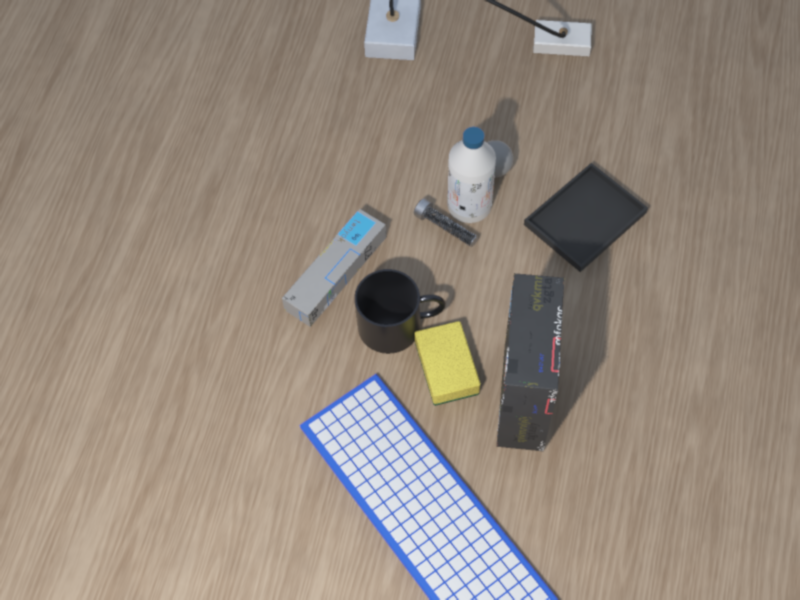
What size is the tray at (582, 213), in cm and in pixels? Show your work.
Actual size ≈ 11.8 cm
Endpoints: (561, 189), (610, 244)
Apparent size = √((610 - 561)² + (244 - 189)²) = 74 px
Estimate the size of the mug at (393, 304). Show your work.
Actual size ≈ 11.0 cm
Endpoints: (361, 339), (414, 282)
Apparent size = √((414 - 361)² + (339 - 282)²) = 78 px
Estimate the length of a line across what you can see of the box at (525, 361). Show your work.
Actual size ≈ 6.7 cm
Endpoints: (503, 360), (558, 364)
Apparent size = √((558 - 503)² + (364 - 360)²) = 55 px
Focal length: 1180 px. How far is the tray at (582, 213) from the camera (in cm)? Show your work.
Distance = focal length · actual size / apparent size = 1180 · 11.8 / 74 = 188.2 cm
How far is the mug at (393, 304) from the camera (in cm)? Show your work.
Distance = focal length · actual size / apparent size = 1180 · 11.0 / 78 = 166.4 cm
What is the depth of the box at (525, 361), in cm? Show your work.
Distance = focal length · actual size / apparent size = 1180 · 6.7 / 55 = 143.7 cm
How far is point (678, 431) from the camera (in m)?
1.619
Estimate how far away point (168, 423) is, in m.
1.640
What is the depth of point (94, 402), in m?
1.658
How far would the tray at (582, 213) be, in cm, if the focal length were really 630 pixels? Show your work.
Distance = focal length · actual size / apparent size = 630 · 11.8 / 74 = 100.5 cm
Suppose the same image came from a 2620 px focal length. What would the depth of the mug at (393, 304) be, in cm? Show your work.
Distance = focal length · actual size / apparent size = 2620 · 11.0 / 78 = 369.5 cm
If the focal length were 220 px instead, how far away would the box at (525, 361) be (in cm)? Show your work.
Distance = focal length · actual size / apparent size = 220 · 6.7 / 55 = 26.8 cm
